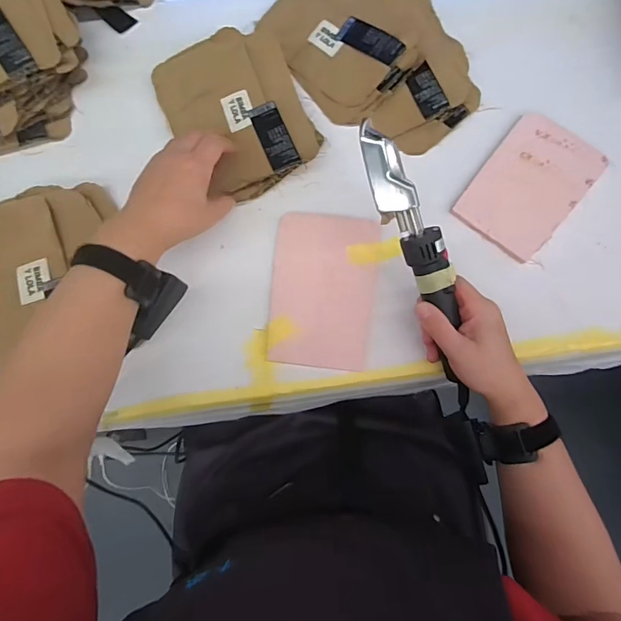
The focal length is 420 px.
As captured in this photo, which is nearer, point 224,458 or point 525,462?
point 525,462

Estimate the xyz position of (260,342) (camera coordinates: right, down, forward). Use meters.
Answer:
(-0.054, 0.035, 0.456)

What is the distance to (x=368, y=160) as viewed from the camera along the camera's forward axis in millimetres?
376

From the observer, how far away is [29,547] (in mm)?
234

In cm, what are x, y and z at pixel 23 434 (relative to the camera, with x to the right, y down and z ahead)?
(-19.2, 8.3, 27.8)

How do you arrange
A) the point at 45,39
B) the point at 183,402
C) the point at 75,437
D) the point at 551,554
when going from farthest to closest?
the point at 45,39 > the point at 183,402 > the point at 551,554 > the point at 75,437

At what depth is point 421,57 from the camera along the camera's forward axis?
0.508 metres

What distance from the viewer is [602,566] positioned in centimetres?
35.4

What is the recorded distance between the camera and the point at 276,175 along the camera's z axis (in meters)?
0.483

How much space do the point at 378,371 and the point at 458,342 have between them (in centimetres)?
9.9

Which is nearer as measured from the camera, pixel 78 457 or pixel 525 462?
pixel 78 457

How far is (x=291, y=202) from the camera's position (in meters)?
0.501

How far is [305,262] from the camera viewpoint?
0.485 meters

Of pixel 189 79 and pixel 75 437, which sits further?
pixel 189 79

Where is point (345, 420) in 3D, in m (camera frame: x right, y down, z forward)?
(0.049, 0.152, 0.574)

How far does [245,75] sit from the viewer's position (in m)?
0.511

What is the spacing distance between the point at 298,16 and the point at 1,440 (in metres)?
0.583

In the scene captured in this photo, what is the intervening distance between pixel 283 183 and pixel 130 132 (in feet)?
0.723

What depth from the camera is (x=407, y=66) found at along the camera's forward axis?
0.505m

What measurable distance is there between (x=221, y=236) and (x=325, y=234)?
0.398ft

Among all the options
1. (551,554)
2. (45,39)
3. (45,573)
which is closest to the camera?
(45,573)

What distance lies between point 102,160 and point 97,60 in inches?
6.09

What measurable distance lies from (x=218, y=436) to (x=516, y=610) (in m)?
0.427
